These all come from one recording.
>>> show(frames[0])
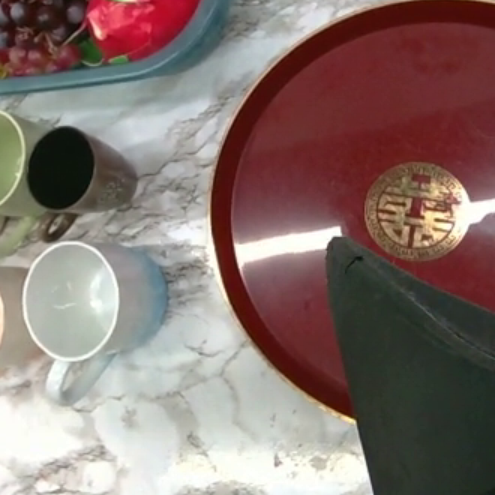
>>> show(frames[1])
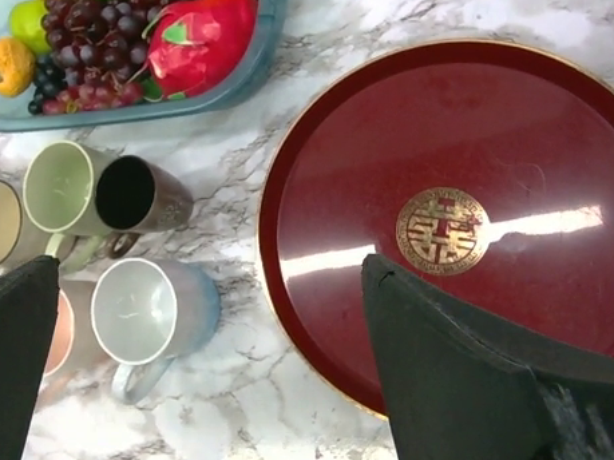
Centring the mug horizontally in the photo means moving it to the right.
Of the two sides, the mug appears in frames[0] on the left.
